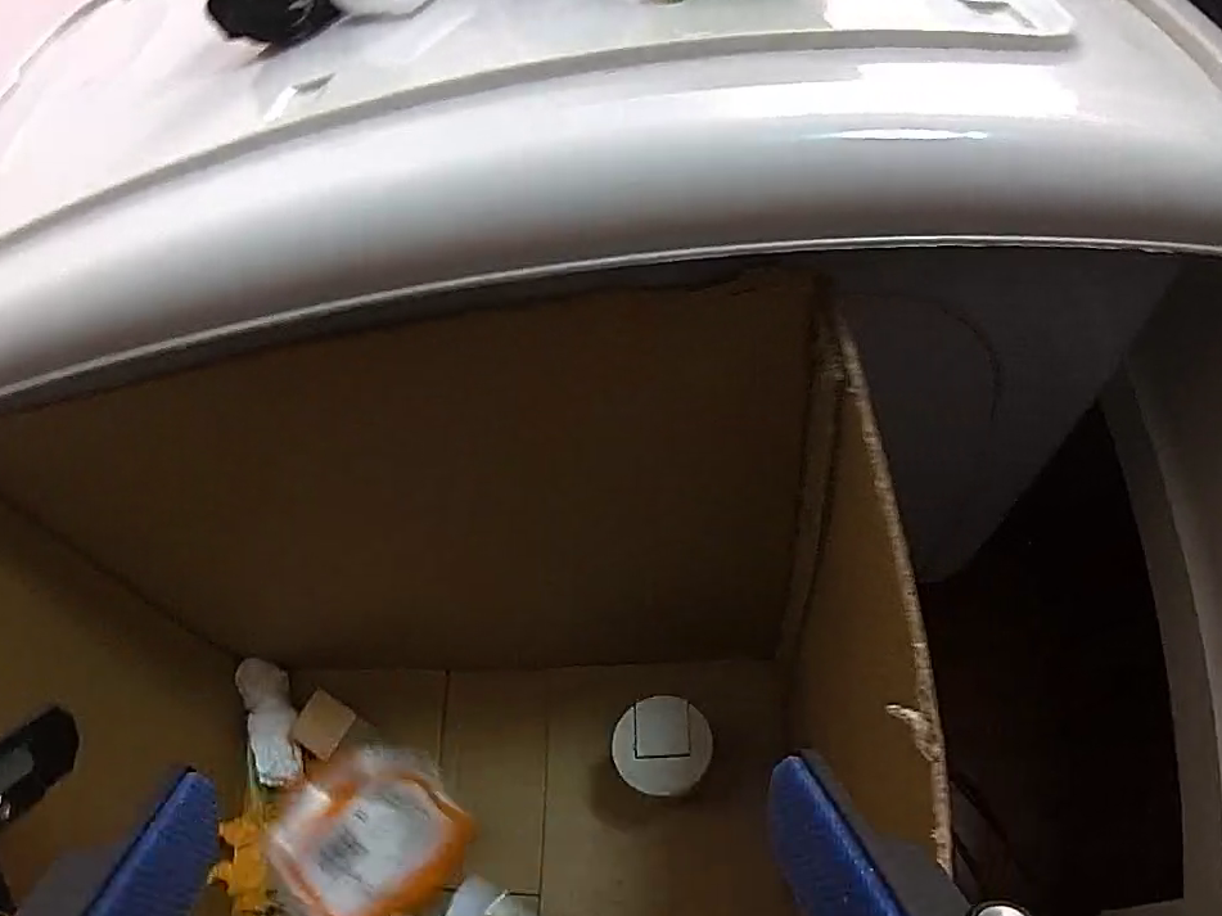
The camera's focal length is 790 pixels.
Operator: Do you have the white round lid in sight? Write 1 for yes and 0 for no.
Robot: 1
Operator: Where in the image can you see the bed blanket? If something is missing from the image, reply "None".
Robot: None
